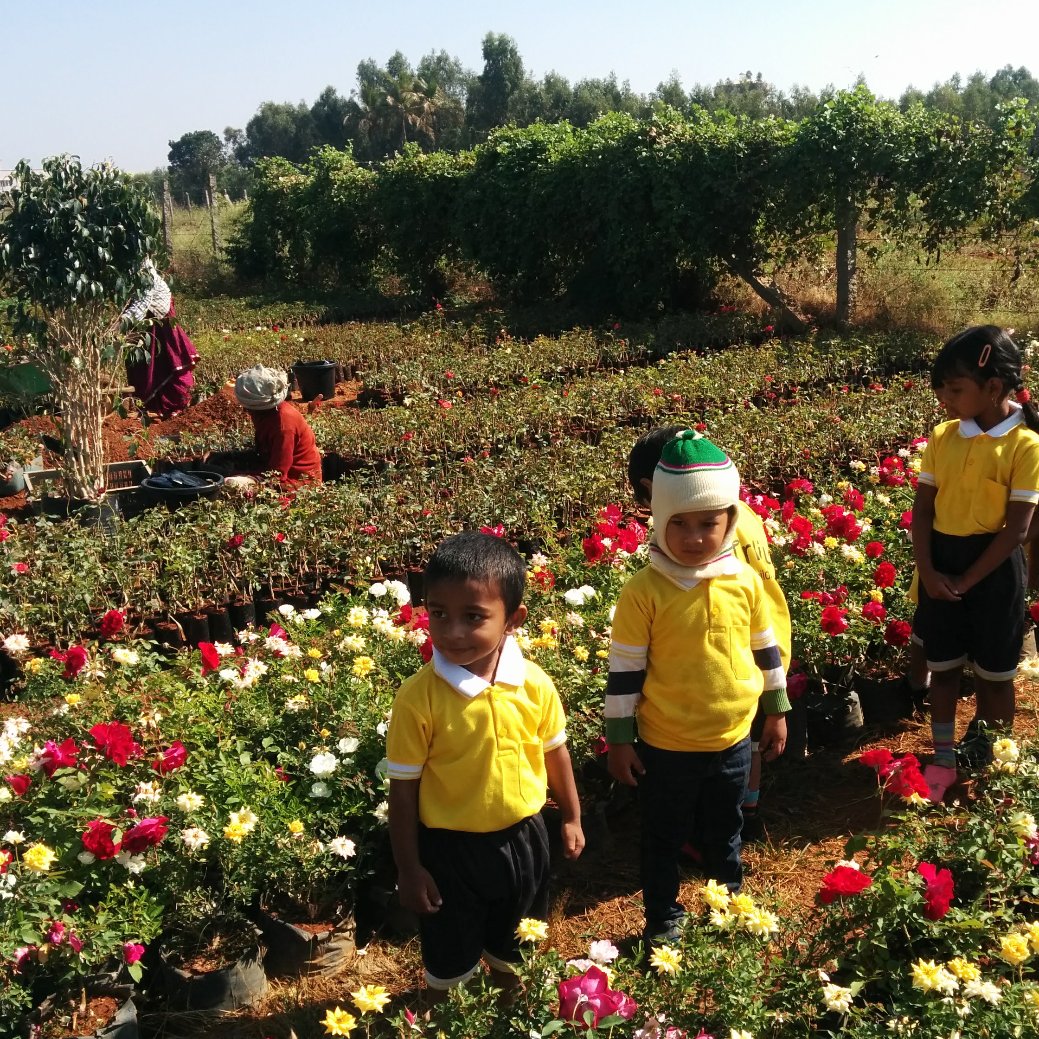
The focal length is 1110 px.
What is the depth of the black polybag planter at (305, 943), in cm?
294.3
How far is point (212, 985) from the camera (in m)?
2.79
